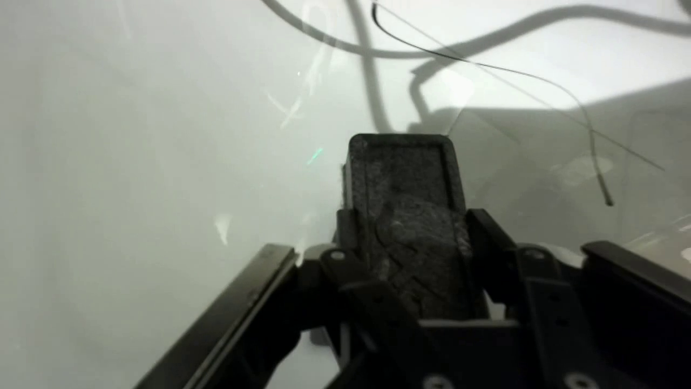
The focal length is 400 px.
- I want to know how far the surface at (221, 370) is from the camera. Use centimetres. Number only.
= 7.9
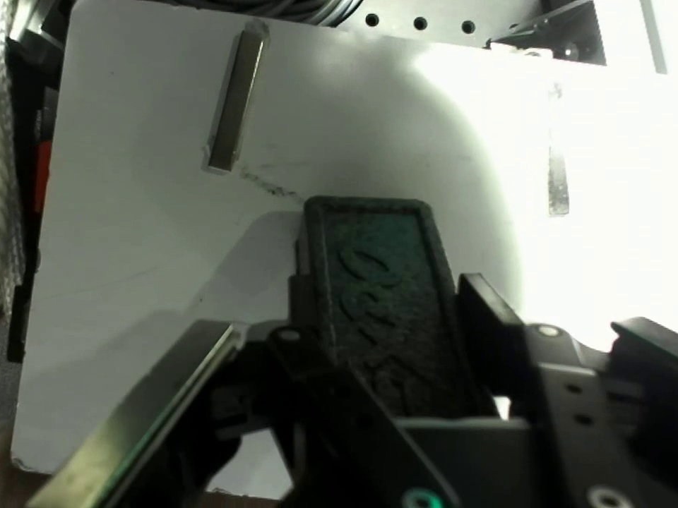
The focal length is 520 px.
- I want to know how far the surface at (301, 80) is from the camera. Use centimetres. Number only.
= 22.4
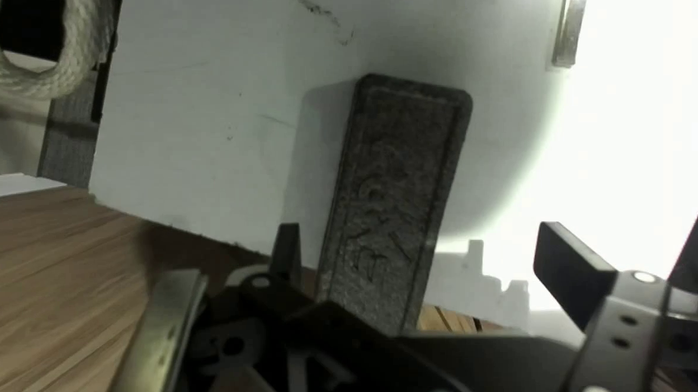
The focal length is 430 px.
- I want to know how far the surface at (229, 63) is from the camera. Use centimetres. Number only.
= 22.0
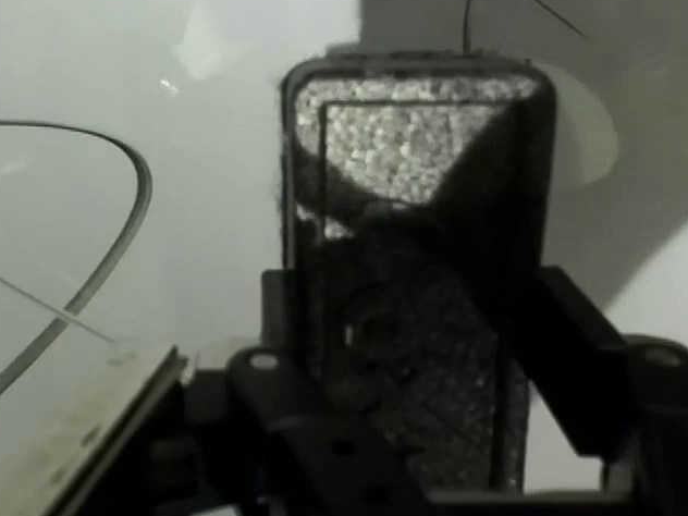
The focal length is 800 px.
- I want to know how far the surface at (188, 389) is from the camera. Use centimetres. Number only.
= 12.1
